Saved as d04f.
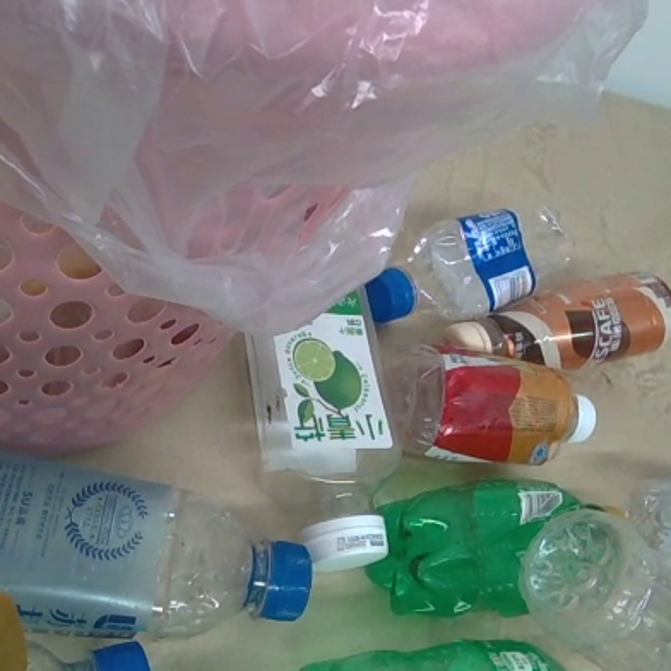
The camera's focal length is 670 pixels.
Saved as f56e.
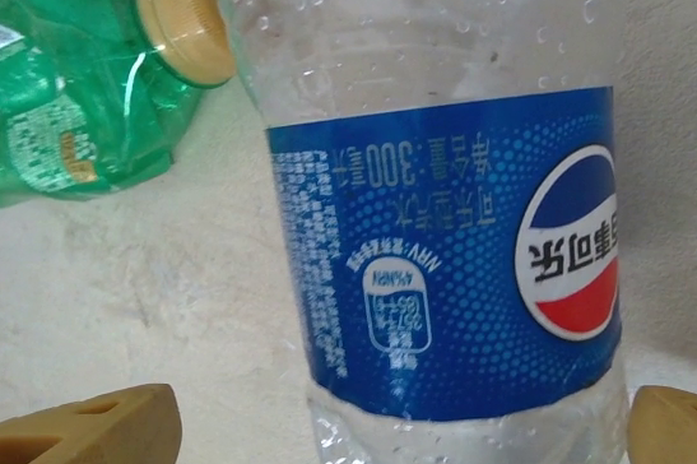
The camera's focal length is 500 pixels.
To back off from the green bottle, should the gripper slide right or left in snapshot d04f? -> left
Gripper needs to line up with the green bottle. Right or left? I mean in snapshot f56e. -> left
